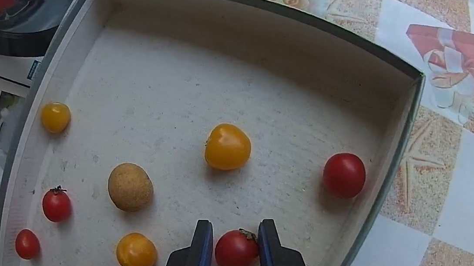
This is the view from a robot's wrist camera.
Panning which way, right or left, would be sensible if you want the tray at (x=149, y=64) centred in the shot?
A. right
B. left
B
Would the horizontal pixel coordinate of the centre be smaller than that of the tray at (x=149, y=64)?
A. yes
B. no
B
